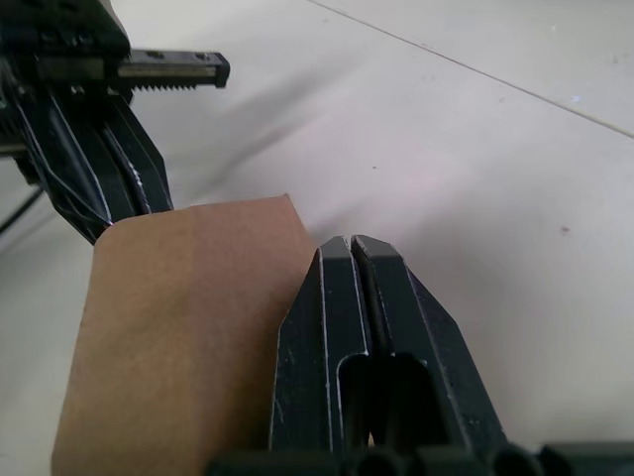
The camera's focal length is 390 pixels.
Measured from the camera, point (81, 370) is 2.9 inches away.
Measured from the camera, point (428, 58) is 9.9 inches away.
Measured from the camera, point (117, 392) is 2.7 inches away.
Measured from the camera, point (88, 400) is 2.7 inches away.
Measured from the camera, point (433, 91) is 9.1 inches away.
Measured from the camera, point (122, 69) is 5.6 inches away.
